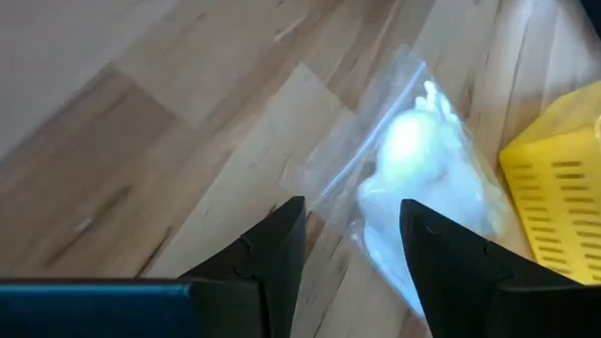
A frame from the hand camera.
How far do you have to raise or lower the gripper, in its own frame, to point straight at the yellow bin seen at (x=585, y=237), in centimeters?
4.5 centimeters down.
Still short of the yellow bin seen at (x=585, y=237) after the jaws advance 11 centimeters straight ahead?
No.
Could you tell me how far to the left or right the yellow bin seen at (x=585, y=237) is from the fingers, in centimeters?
13.4 centimeters to the right.
